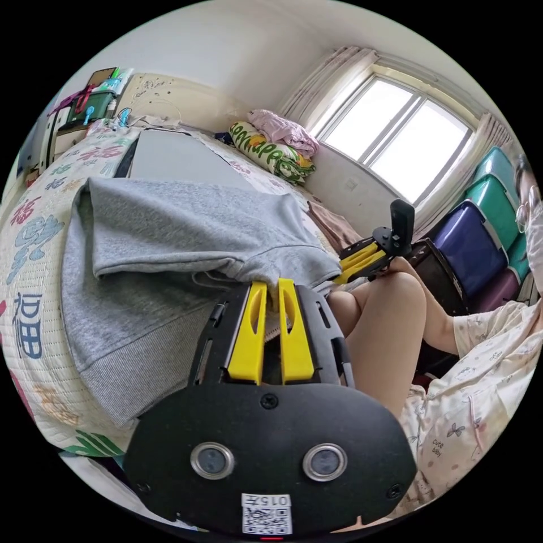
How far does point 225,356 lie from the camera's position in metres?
0.066

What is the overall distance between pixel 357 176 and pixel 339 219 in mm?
799

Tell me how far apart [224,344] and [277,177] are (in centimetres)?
153.6

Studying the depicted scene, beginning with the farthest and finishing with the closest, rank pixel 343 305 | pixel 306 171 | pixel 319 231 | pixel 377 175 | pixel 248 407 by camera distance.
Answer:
pixel 306 171 > pixel 377 175 > pixel 319 231 > pixel 343 305 > pixel 248 407

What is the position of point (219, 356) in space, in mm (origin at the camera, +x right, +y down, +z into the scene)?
(-26, 37, 66)

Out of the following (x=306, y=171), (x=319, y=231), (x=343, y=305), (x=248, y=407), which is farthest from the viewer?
(x=306, y=171)

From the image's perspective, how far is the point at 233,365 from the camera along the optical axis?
6.4 cm

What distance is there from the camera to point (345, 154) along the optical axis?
1372 millimetres

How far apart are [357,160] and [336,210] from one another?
2.366ft

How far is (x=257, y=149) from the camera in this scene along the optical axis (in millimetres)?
1226

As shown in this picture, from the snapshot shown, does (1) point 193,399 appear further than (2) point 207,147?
No

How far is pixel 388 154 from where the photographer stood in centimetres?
114.2

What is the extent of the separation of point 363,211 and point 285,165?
86.7 cm

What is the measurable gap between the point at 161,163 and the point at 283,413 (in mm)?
670

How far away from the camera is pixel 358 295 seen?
42.0 centimetres

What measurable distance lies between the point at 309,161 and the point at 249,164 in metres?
0.754

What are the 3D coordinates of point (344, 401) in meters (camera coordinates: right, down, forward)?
(0.025, 0.045, 0.044)

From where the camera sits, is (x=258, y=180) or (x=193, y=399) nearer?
(x=193, y=399)

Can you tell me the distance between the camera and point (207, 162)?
56.4 centimetres

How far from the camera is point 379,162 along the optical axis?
1239 mm

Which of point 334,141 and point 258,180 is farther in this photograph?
point 334,141

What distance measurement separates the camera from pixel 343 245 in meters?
0.691

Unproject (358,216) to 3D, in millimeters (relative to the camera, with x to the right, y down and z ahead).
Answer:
(818, -582, 1355)
